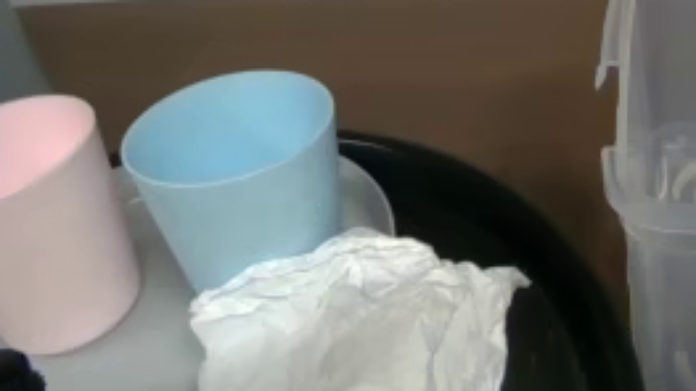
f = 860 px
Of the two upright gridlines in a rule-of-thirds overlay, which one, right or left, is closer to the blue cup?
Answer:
left
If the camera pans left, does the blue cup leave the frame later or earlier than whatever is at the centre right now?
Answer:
later
